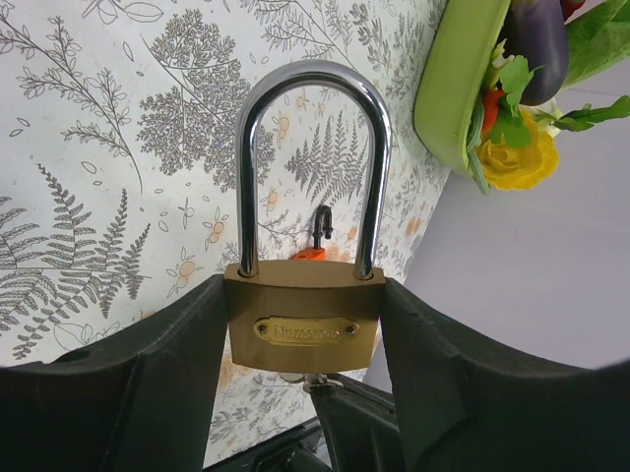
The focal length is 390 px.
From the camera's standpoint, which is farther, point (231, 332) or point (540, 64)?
point (540, 64)

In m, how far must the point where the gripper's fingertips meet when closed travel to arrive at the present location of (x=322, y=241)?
0.271

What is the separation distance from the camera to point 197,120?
9.14 inches

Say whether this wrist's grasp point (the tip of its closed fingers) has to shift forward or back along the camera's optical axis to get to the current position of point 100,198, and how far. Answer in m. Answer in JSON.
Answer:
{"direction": "forward", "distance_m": 0.049}

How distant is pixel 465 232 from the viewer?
0.775m

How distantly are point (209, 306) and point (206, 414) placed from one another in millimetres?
33

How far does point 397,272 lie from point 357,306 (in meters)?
0.596

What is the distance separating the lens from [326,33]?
305mm

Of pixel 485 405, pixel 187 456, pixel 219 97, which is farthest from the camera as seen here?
pixel 219 97

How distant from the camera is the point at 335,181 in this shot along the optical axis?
39.8 cm

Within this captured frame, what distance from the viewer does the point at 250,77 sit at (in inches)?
10.06

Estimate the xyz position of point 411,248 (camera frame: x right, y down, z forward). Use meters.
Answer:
(0.200, 0.017, 0.737)

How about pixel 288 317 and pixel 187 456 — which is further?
pixel 288 317

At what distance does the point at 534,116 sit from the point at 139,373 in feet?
2.033

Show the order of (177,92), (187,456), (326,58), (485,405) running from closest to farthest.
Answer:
(485,405), (187,456), (177,92), (326,58)

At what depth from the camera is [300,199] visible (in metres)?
0.357

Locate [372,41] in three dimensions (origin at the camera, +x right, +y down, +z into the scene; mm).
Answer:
(62, -189, 366)

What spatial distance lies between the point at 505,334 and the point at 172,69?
0.723m

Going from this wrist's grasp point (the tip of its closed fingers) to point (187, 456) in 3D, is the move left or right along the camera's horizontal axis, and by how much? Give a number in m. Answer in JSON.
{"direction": "left", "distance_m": 0.030}

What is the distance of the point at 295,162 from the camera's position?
0.331 m

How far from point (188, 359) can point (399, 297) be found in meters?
0.064

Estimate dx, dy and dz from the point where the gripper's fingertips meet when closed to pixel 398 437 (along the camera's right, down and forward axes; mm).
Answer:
(46, 79, 38)

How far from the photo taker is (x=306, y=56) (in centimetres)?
29.5

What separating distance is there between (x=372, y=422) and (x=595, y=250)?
0.687 meters

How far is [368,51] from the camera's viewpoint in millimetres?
365

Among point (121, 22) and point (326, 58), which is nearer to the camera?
point (121, 22)

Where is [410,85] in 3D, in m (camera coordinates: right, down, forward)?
(0.128, -0.191, 0.474)
